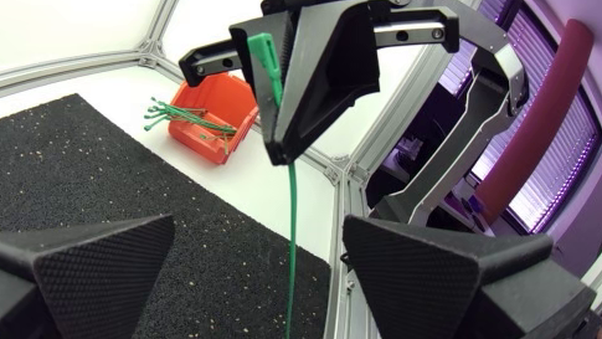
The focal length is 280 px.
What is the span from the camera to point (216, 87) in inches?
25.44

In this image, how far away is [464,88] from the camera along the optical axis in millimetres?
2191

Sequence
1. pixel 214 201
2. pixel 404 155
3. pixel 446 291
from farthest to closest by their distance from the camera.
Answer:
pixel 404 155 → pixel 214 201 → pixel 446 291

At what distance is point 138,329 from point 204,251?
147 millimetres

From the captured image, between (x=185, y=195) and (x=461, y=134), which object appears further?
(x=185, y=195)

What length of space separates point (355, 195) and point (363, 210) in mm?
52

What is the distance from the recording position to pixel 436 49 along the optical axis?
0.626 meters

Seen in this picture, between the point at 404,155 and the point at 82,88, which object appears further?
the point at 404,155

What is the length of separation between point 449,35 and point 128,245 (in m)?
0.161

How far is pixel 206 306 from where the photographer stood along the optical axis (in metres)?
0.285

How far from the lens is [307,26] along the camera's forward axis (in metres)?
0.105

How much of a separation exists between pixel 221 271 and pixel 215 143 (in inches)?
9.30

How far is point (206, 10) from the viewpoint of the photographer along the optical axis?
0.683 metres

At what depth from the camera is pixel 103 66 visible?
55.1 centimetres

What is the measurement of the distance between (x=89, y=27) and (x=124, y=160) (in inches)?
15.50

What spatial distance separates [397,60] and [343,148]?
296 mm

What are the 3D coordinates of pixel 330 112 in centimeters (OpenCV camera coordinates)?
(1.2, -2.3, 11.1)

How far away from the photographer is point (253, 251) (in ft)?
1.317

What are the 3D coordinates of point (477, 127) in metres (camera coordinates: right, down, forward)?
(0.257, -0.053, 0.346)

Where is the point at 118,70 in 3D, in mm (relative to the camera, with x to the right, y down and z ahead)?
(-486, -265, 608)

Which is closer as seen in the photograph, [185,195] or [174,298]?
[174,298]

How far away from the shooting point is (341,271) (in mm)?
454

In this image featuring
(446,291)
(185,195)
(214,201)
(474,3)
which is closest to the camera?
(446,291)
